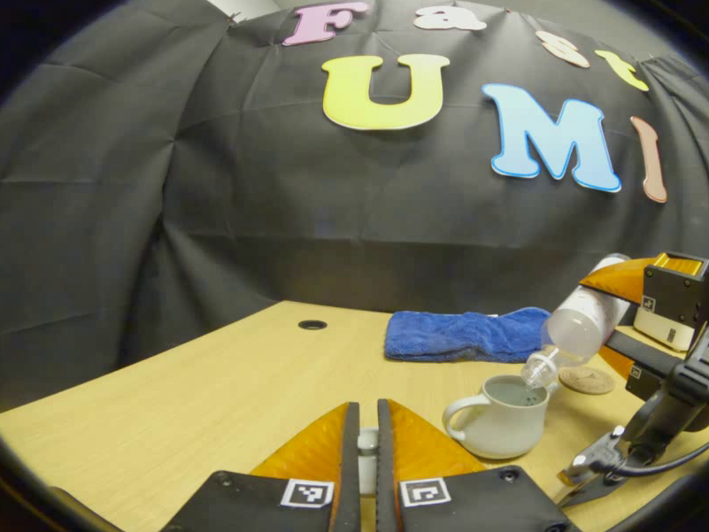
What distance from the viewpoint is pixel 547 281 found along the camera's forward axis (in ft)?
1.856

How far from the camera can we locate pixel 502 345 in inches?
15.39

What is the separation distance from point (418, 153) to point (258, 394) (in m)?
0.622

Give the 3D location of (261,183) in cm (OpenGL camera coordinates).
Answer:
(-23.4, 23.6, -65.9)

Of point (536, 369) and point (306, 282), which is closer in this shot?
point (536, 369)

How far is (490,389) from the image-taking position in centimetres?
20.1

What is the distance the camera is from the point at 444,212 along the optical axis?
601mm

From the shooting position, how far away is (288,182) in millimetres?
650

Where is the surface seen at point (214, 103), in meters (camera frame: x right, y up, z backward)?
(-0.441, 0.583, -0.669)

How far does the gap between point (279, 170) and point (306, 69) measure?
1.313 ft

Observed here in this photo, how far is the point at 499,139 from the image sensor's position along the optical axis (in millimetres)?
568

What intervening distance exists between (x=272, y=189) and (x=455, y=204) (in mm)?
438

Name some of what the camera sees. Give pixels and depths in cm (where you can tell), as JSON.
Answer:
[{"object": "folded blue towel", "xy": [466, 335], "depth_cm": 40.7}, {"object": "small pale teapot lid", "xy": [367, 461]}, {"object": "pale grey ceramic teapot", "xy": [502, 417], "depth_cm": 16.7}, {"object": "round cork coaster", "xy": [586, 381], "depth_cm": 26.6}]

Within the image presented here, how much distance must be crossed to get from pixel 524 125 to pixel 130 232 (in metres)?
1.101

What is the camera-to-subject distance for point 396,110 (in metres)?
0.595

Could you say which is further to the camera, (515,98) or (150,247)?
(150,247)

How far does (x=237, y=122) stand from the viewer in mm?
661

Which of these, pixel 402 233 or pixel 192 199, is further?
pixel 192 199
